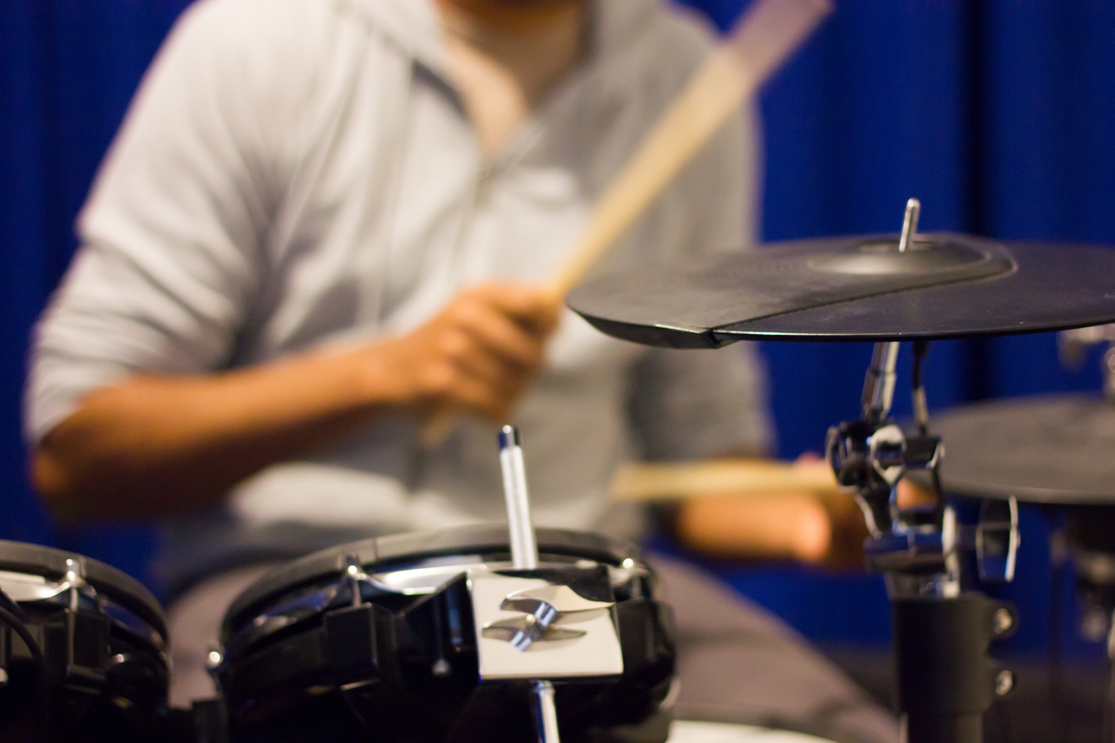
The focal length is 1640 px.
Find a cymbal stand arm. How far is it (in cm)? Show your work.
Location: (880, 382)
Edges: (873, 422), (888, 341)
Size in the image = sqrt((888 - 873)**2 + (422 - 341)**2) = 82 px
Real size ~ 4.7 cm
Distance from the camera = focal length * real size / size in the image = 1640 * 4.7 / 82 = 94.0 cm
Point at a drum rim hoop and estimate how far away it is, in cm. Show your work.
Location: (408, 554)
Edges: (231, 604), (639, 547)
Size in the image = sqrt((639 - 231)**2 + (604 - 547)**2) = 412 px
Real size ~ 23.1 cm
Distance from the camera = focal length * real size / size in the image = 1640 * 23.1 / 412 = 92.0 cm
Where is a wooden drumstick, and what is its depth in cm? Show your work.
Location: (719, 479)
Edges: (612, 483), (833, 477)
Size in the image = sqrt((833 - 612)**2 + (483 - 477)**2) = 221 px
Real size ~ 19.7 cm
Distance from the camera = focal length * real size / size in the image = 1640 * 19.7 / 221 = 146.2 cm
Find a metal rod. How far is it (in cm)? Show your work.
Location: (517, 500)
Edges: (507, 426), (527, 569)
Size in the image = sqrt((527 - 507)**2 + (569 - 426)**2) = 144 px
Real size ~ 7.8 cm
Distance from the camera = focal length * real size / size in the image = 1640 * 7.8 / 144 = 88.8 cm
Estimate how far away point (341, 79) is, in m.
1.44
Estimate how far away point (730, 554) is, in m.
1.58
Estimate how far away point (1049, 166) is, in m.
2.00
